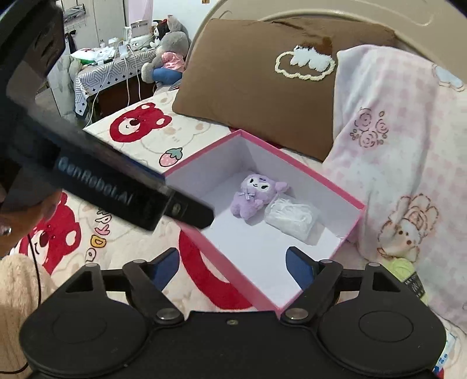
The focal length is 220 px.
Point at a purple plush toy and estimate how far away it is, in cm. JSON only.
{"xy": [260, 190], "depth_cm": 41.2}
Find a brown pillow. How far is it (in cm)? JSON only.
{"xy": [231, 84], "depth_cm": 53.8}
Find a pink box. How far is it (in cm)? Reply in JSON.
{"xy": [247, 252], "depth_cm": 37.5}
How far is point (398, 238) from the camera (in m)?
0.282
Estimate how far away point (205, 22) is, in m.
0.686
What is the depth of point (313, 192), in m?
0.364
